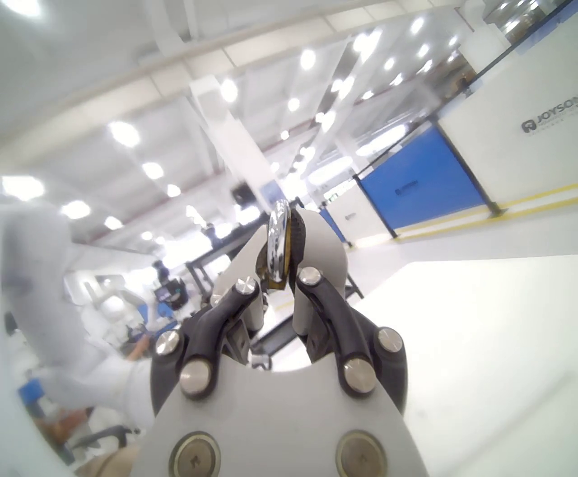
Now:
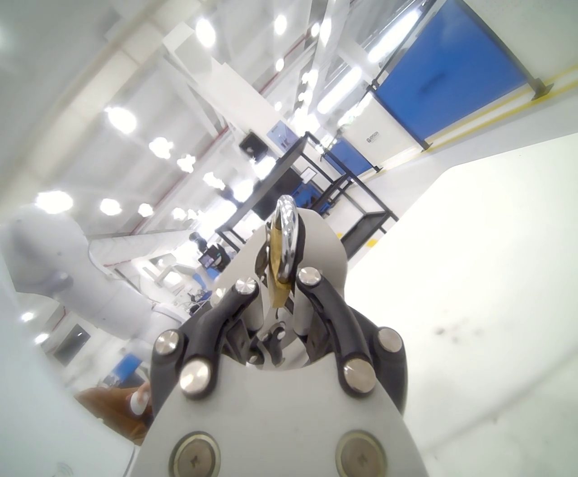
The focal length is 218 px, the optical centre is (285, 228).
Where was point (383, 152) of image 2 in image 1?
[357, 232]
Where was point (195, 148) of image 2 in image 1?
[186, 180]
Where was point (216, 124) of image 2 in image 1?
[215, 164]
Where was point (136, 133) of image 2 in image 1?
[135, 149]
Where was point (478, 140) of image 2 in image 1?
[439, 241]
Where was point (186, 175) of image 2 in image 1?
[167, 201]
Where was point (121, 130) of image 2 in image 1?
[120, 143]
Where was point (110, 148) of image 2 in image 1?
[103, 155]
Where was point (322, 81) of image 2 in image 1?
[317, 158]
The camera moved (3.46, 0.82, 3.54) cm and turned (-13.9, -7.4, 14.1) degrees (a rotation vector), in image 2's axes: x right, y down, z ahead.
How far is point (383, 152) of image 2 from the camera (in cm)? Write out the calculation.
In image 1: (357, 232)
Lens distortion: small
With the camera's turn undone = (357, 232) rotated by (13.9, 7.4, -14.1) degrees = (385, 154)
Parallax in x = 385 - 383 = 2 px, too small to triangulate
Depth ≈ 349.6 cm
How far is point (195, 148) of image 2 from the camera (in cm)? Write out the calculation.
In image 1: (186, 180)
Lens distortion: small
With the camera's turn undone = (186, 180) rotated by (13.9, 7.4, -14.1) degrees = (197, 149)
Parallax in x = 197 - 195 = 2 px, too small to triangulate
Depth ≈ 494.5 cm
